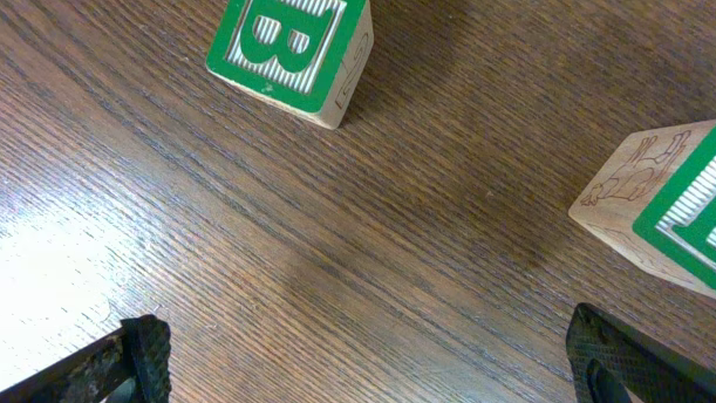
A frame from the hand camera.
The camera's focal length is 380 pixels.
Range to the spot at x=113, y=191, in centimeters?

12.6 cm.

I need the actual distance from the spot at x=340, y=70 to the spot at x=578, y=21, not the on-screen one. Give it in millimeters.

73 mm.

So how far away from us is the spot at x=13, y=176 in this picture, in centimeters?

12.9 cm.

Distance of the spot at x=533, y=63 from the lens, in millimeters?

110 mm.

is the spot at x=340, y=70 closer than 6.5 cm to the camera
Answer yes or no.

No.

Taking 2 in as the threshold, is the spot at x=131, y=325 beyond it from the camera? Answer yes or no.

Yes.

